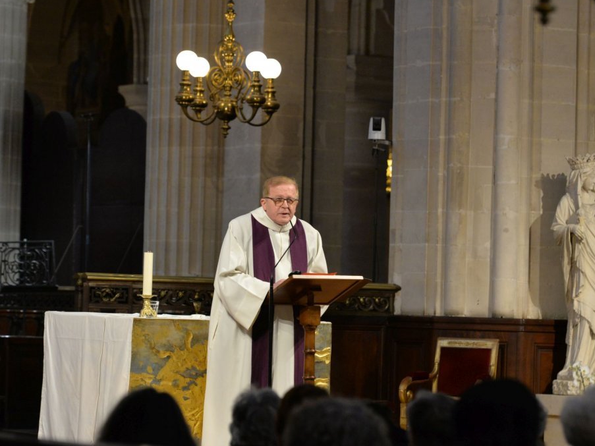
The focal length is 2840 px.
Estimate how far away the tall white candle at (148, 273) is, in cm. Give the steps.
Endpoints: (148, 251), (147, 295)
Physical size ≈ 28.8 cm
Size in pixels = √((148 − 147)² + (295 − 251)²) = 44 px
Depth = focal length × physical size / size in pixels = 2840 × 28.8 / 44 = 1858.9 cm
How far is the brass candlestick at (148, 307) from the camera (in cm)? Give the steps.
Endpoints: (148, 294), (148, 317)
Physical size ≈ 15.6 cm
Size in pixels = 317 − 294 = 23 px
Depth = focal length × physical size / size in pixels = 2840 × 15.6 / 23 = 1926.3 cm
